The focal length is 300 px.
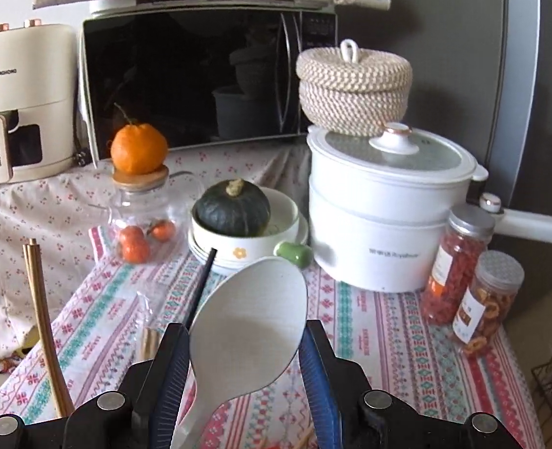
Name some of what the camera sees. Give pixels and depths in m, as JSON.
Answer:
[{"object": "green squash", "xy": [238, 217], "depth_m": 0.469}, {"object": "white pot", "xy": [384, 217], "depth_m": 0.409}, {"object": "microwave", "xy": [194, 75], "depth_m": 0.563}, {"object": "white rice paddle", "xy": [248, 324], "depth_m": 0.120}]

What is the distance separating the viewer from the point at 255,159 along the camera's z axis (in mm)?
721

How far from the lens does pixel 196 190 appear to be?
581mm

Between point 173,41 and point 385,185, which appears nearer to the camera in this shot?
point 385,185

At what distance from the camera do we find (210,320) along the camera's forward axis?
0.383ft

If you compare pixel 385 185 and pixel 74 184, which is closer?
pixel 385 185

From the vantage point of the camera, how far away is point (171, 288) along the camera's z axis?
46.9 cm

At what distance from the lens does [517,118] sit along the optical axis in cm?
49.1

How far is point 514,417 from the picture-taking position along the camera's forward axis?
288 millimetres

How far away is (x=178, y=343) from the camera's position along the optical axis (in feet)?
0.341

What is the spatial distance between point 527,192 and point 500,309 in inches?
14.35

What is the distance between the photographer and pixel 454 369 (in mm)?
361

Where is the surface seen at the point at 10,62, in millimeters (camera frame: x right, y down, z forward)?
(-450, -287, 451)

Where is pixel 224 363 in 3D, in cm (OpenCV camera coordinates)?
(-1.7, 4.8, 11.7)

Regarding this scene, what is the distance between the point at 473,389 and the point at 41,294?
0.422 meters

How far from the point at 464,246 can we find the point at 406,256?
0.080 metres

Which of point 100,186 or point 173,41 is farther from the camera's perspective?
point 100,186

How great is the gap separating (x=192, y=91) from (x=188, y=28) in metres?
0.112
